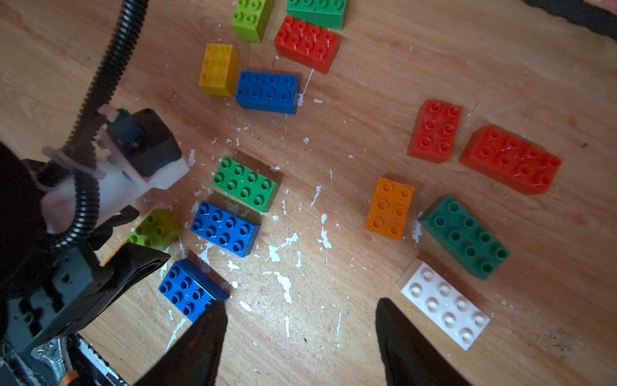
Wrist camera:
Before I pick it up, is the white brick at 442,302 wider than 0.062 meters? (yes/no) No
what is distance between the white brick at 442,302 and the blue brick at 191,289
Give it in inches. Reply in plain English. distance from the white brick at 442,302 to the blue brick at 191,289 is roughly 9.2 inches
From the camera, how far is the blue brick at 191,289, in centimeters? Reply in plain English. The camera is separated from the blue brick at 191,289 by 21.8 centimeters.
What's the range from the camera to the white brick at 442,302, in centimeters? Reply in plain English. The white brick at 442,302 has a depth from the camera of 18.1 centimeters.
